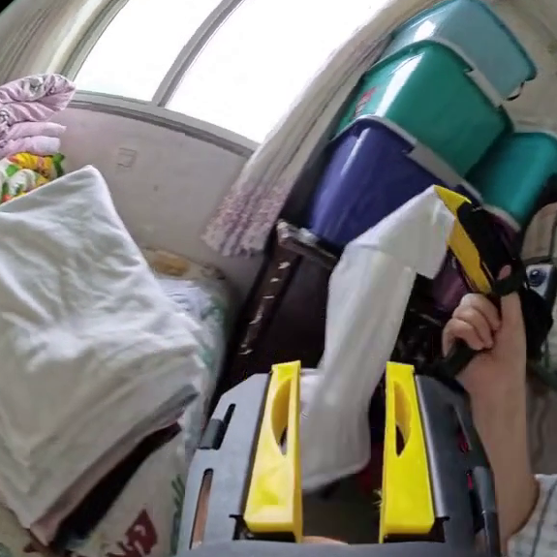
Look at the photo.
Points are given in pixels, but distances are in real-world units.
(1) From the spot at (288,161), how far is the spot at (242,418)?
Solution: Approximately 35.5 inches.
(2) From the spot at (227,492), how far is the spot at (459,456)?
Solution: Approximately 2.8 inches.
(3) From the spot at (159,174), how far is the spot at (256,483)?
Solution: Approximately 48.1 inches.
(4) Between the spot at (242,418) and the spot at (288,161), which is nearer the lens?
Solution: The spot at (242,418).
